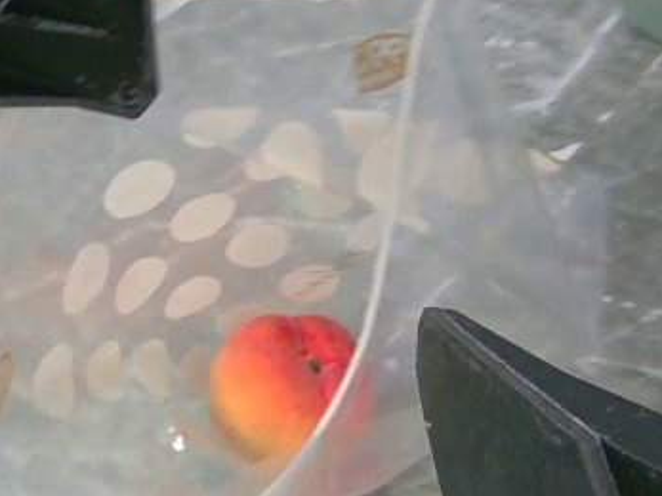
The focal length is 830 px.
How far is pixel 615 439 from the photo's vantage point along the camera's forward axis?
9.0cm

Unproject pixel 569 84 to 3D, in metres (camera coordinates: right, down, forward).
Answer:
(0.145, -0.101, 0.536)

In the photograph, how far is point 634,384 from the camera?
17.97 inches

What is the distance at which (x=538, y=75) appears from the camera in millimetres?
541

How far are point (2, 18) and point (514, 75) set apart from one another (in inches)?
16.29

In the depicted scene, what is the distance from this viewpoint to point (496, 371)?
0.372 ft

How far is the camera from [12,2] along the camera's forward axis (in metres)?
0.18

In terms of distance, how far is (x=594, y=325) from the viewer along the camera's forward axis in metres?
0.47

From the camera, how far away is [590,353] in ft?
1.52

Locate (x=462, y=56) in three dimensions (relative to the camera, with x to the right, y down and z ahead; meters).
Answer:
(0.037, -0.055, 0.244)

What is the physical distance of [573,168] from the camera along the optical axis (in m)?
0.51

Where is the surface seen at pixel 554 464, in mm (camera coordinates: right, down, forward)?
(24, 24, 96)

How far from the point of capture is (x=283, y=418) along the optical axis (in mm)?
377
